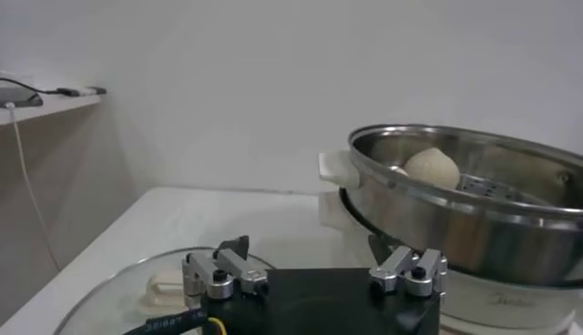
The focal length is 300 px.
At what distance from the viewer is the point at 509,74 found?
60.9 centimetres

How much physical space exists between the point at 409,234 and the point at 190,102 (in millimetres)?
539

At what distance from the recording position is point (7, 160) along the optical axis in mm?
700

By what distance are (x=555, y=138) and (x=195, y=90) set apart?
2.627 feet

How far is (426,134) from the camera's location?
1.545ft

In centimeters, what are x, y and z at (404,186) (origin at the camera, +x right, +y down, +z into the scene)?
(9.9, 1.4, 26.9)

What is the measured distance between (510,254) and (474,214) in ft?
0.150

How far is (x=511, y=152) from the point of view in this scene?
17.14 inches

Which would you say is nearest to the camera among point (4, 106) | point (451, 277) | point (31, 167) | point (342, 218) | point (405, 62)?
point (451, 277)

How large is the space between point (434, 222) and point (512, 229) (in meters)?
0.056

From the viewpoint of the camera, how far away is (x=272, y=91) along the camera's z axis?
0.636m

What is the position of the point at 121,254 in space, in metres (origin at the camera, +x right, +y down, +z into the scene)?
(-0.278, 0.135, 0.477)

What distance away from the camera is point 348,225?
34.9cm

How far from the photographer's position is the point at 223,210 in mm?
624

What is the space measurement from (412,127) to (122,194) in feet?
2.210

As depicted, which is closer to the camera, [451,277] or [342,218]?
[451,277]

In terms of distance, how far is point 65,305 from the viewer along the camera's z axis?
38.0 centimetres

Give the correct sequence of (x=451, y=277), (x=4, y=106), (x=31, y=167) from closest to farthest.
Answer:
1. (x=451, y=277)
2. (x=4, y=106)
3. (x=31, y=167)

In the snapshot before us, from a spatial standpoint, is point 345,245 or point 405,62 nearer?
point 345,245

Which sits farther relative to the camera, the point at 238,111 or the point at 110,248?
the point at 238,111

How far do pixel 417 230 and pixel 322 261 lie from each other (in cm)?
25.0

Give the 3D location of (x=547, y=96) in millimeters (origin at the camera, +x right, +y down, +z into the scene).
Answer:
(535, -157, 624)

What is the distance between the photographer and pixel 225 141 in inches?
26.73
